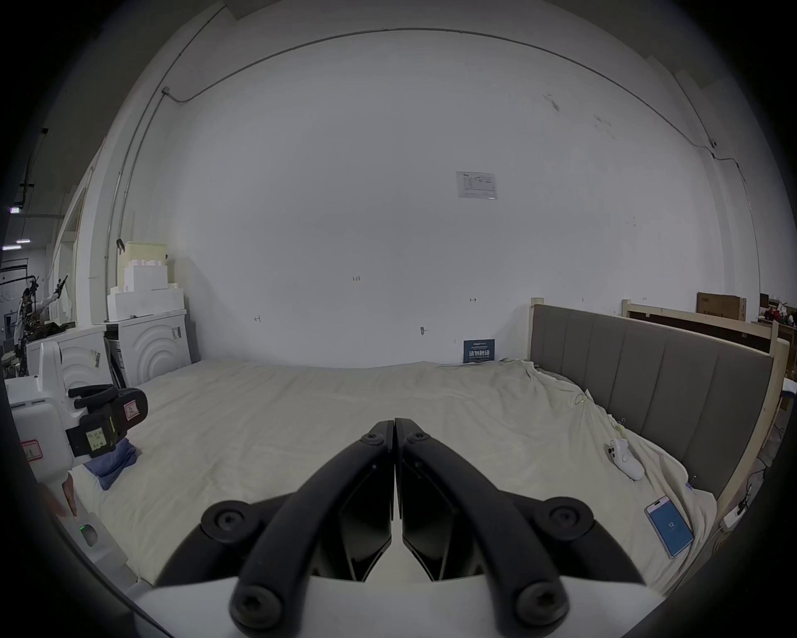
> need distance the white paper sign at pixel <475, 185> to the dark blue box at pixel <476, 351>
0.897 meters
